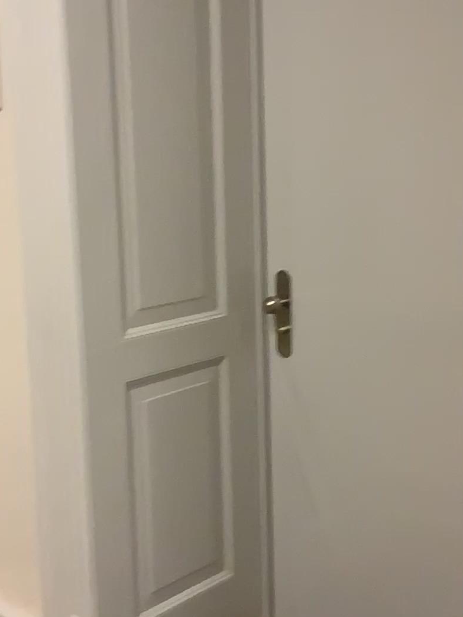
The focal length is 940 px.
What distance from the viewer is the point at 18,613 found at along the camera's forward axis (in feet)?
8.42

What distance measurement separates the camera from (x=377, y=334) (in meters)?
2.40

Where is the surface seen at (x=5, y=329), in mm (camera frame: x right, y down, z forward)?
(-577, 53, 2406)

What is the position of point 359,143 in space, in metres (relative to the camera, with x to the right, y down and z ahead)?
(0.32, -0.41, 2.35)

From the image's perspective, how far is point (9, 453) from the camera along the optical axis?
2474 mm

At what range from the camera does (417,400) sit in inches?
92.2

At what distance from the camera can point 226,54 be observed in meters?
2.45

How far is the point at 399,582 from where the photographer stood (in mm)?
2467

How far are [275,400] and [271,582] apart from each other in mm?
558

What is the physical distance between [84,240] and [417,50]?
895 millimetres

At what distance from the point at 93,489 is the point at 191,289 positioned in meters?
0.57

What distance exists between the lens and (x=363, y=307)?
2.42 m

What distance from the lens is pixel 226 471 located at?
2614 mm

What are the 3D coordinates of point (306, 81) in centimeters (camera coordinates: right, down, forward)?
(19, -59, 243)

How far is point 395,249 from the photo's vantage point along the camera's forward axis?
2324 millimetres
